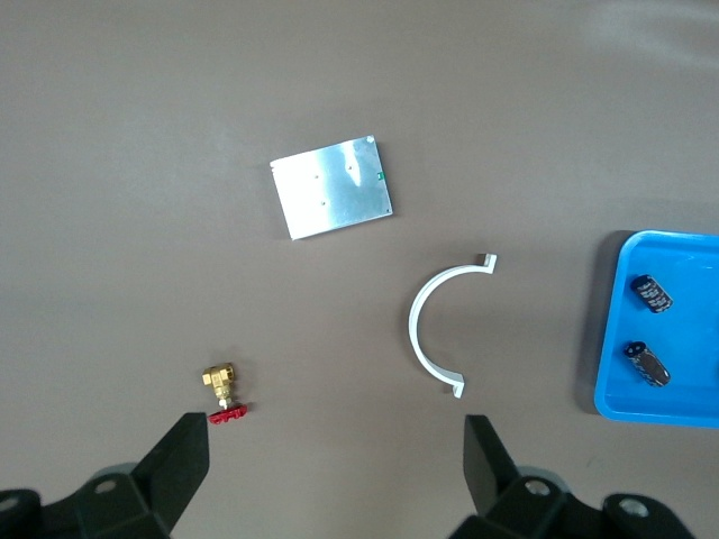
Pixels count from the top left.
> Can you tell how far the tray at (688, 332) is from the camera?
A. 1.93 metres B. 0.61 metres C. 1.08 metres D. 3.45 metres
B. 0.61 metres
> Can you tell how far the capacitors at (648, 364) is from the camera?
A. 0.40 metres B. 0.59 metres
B. 0.59 metres
> Can you tell how far point (504, 428) is from the camera?
A. 0.63 metres B. 0.33 metres
A. 0.63 metres
> Can you tell how far point (504, 153) is from the camera?
A. 0.57 metres B. 1.16 metres
A. 0.57 metres
